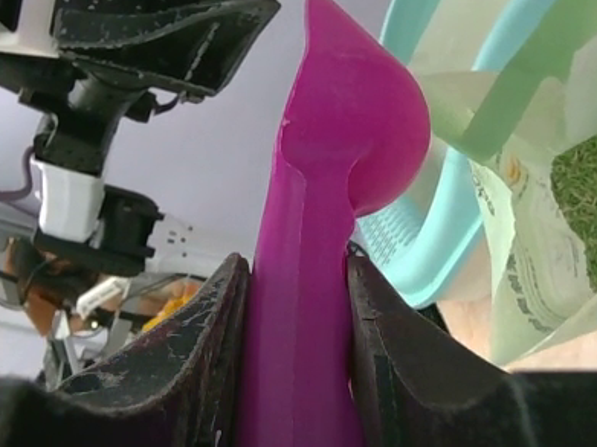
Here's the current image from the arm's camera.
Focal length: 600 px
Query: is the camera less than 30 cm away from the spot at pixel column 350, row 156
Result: yes
